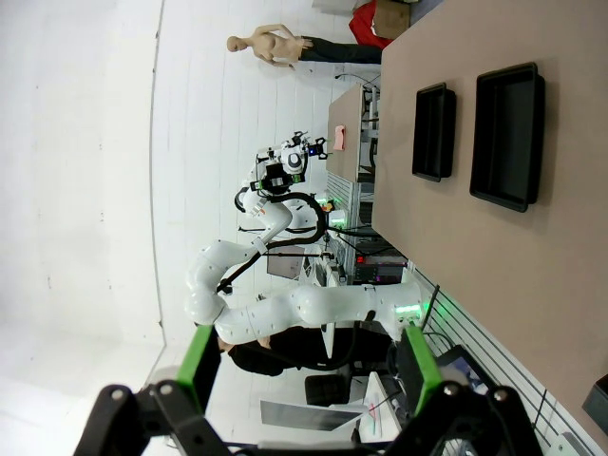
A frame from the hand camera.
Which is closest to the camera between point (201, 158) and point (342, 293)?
Out of point (201, 158) and point (342, 293), closest to the camera is point (342, 293).
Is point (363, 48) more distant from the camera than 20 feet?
Nope.
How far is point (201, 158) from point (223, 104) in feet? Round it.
Point (201, 158) and point (223, 104) sit about 2 feet from each other.
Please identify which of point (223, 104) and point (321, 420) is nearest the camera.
Looking at point (223, 104) and point (321, 420), the camera sits closer to point (321, 420).
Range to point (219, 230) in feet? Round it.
Seen from the camera, point (219, 230) lies at a depth of 12 feet.
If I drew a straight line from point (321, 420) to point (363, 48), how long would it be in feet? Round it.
The real-world distance between point (321, 420) and point (363, 48) is approximately 10 feet.
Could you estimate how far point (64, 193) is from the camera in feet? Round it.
Relative to the camera, point (64, 193) sits at a depth of 11 feet.
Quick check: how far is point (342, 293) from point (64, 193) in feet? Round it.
The vector from point (342, 293) to point (64, 193) has a length of 13 feet.
